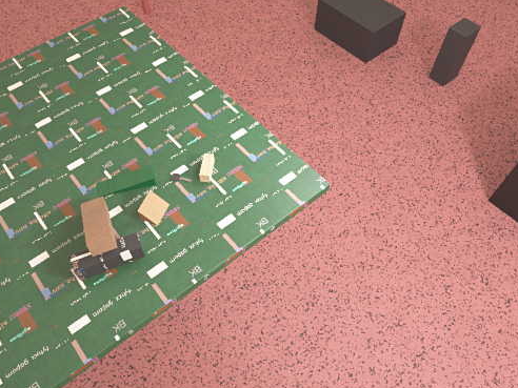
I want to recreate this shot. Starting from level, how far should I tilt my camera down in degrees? 56
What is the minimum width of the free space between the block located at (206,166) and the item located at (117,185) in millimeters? 104
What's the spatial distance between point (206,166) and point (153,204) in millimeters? 154
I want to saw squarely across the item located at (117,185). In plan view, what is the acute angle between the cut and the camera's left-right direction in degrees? 74
